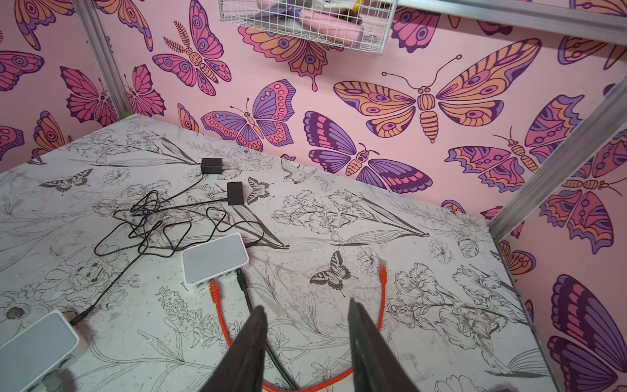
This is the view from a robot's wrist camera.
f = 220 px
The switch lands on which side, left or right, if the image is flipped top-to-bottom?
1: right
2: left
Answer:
2: left
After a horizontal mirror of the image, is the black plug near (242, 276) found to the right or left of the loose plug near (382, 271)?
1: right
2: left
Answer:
1: right
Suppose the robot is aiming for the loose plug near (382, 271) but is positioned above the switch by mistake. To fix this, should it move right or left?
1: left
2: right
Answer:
2: right
